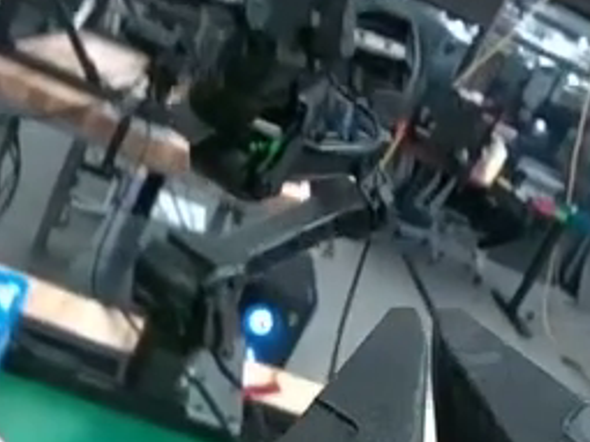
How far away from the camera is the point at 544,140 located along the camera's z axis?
15.045 feet

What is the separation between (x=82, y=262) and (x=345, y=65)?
225.2 cm

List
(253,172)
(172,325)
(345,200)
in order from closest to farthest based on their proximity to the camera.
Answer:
(253,172) < (172,325) < (345,200)

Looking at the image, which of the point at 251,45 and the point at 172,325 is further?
the point at 172,325

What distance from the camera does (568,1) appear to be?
438.3cm

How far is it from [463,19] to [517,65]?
451mm

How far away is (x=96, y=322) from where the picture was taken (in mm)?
759

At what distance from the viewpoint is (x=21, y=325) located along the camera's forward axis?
682 mm

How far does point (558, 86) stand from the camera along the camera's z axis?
4525mm

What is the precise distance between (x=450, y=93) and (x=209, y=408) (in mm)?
4014

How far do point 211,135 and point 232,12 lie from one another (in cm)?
12.5

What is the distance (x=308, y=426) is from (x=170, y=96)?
185.9cm

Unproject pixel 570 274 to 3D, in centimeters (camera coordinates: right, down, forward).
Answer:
(181.8, 35.1, 480.4)

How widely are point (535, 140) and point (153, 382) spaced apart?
14.086 ft

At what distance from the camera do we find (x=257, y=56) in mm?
492

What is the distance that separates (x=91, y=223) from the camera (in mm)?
2810

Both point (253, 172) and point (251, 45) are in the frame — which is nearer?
point (251, 45)

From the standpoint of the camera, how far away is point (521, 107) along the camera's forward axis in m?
4.535

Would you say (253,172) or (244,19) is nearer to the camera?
(244,19)

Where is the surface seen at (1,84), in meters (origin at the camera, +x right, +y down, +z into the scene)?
(-0.615, -0.289, 1.656)

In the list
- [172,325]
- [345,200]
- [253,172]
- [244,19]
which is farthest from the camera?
[345,200]

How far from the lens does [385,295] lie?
3783mm

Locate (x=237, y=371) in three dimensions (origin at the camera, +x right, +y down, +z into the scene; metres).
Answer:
(-0.052, 0.140, 0.710)
